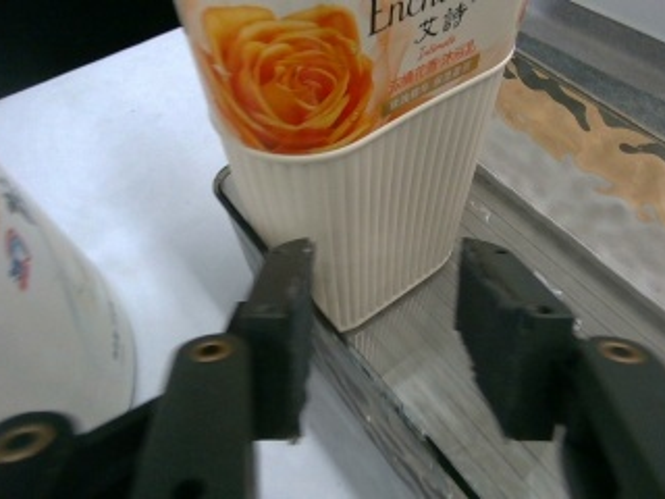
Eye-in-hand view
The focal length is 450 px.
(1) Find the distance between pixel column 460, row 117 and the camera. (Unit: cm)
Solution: Somewhere near 14.4 centimeters.
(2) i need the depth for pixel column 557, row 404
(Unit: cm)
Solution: 7.5 centimeters, roughly.
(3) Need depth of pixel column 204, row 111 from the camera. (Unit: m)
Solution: 0.309 meters.
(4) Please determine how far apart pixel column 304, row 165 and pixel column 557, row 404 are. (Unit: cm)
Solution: Best guess: 8.0 centimeters.
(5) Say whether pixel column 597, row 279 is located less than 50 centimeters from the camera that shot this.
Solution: yes
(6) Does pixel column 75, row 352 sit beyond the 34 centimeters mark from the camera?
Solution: no
